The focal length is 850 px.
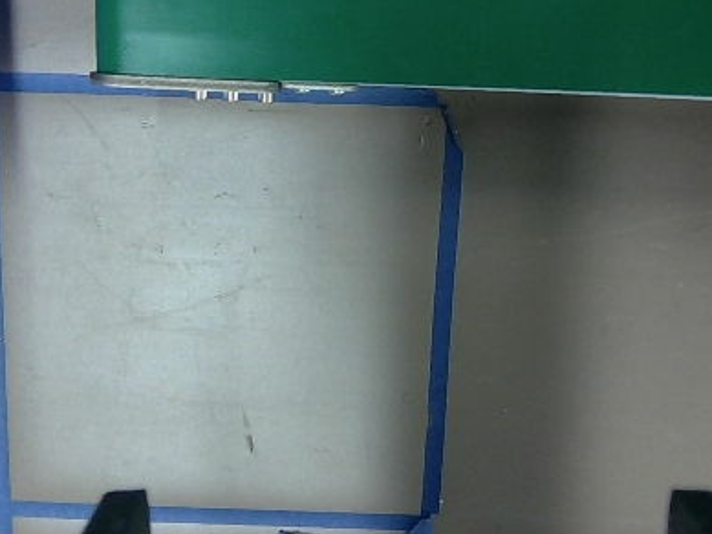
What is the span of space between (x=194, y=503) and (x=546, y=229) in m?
0.246

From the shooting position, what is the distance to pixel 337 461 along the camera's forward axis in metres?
0.480

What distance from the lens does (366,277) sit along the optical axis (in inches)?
17.76

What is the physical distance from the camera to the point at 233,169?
0.435 m

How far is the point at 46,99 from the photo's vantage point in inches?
16.69

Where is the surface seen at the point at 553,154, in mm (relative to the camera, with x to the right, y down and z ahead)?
(102, -58, 434)

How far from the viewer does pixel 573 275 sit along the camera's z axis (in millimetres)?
452

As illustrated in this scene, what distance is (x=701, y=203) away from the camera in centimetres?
44.2

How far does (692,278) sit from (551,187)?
3.61 inches

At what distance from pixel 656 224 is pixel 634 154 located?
0.039 metres

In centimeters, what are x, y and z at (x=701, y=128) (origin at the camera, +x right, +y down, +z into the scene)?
(17.7, -7.1, 43.1)

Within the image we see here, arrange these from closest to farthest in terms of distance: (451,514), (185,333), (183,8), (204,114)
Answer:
(183,8)
(204,114)
(185,333)
(451,514)

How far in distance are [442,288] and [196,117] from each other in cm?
15.6

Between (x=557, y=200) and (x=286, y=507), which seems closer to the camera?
(x=557, y=200)

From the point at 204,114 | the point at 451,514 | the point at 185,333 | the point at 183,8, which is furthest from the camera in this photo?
the point at 451,514

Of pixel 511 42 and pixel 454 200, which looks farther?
pixel 454 200

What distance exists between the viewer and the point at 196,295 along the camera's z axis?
0.453m

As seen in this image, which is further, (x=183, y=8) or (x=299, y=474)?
(x=299, y=474)

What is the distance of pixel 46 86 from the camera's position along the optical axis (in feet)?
1.385

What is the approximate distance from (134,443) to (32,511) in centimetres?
7.3

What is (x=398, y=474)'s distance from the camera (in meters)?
0.482

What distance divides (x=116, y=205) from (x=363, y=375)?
0.523 feet

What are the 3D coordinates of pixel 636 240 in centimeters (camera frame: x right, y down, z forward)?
(14.7, -1.4, 44.7)
